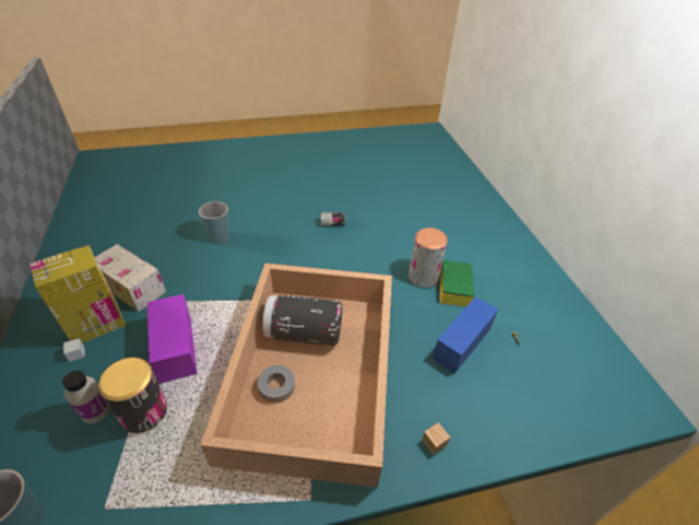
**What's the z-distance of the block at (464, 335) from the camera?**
The camera is 80.7 cm from the block at (464, 335).

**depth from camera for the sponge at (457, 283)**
The depth is 93.4 cm.

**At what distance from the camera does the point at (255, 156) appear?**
Approximately 135.6 cm.

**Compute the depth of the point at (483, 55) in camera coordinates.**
It's about 124.2 cm away.

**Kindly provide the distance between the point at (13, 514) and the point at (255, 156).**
103.3 cm

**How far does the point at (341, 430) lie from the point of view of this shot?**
Roughly 72.8 cm.

